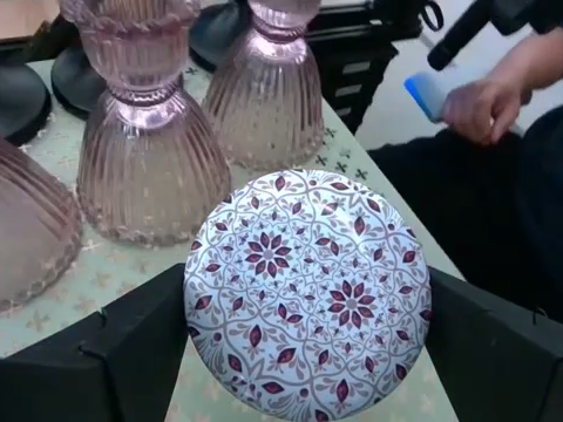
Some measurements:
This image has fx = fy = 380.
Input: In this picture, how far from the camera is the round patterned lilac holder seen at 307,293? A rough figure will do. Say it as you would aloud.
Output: nine centimetres
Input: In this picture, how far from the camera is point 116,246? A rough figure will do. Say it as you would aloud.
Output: sixteen centimetres
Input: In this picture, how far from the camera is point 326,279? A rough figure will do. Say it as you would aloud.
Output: nine centimetres
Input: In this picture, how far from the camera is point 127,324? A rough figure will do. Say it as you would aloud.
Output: seven centimetres
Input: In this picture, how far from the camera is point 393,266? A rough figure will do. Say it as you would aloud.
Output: nine centimetres
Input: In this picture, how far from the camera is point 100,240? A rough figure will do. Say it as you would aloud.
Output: sixteen centimetres
